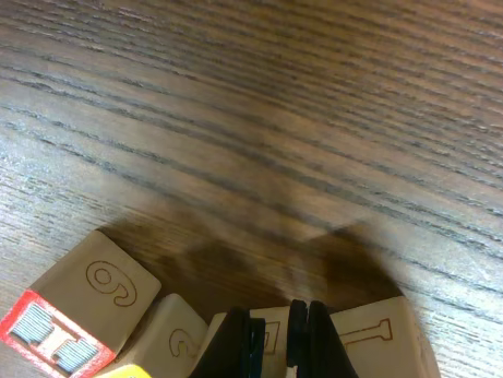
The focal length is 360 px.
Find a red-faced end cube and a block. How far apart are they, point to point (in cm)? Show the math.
Red-faced end cube: at (35, 329), depth: about 10.1 cm
Block: at (69, 322), depth: about 9.7 cm
Offset across the image: about 1.2 cm
Depth offset = 10.1 - 9.7 = 0.4 cm
Straight-line distance = sqrt(offset across the image^2 + depth offset^2) = sqrt(1.2^2 + 0.4^2) = 1.3 cm
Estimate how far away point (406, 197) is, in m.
0.092
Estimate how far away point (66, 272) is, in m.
0.103
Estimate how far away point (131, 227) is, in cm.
11.5
